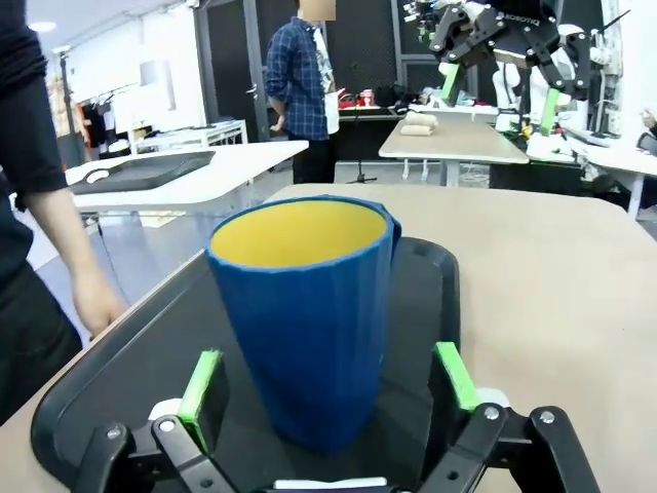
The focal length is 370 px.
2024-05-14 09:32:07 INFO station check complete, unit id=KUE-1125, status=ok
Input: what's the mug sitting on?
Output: a black tray
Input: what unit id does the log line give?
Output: KUE-1125
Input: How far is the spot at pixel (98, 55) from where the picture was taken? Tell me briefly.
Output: Estimated at 435.4 cm.
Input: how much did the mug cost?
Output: can't tell from the photo
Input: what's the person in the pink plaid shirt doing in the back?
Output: the plaid shirt is blue, not pink; they're standing
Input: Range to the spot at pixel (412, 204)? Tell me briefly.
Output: It's roughly 52.9 cm from the lens.
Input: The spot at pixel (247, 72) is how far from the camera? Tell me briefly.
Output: About 459.6 cm.
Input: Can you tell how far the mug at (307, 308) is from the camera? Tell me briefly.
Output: I'd estimate 13.0 cm.
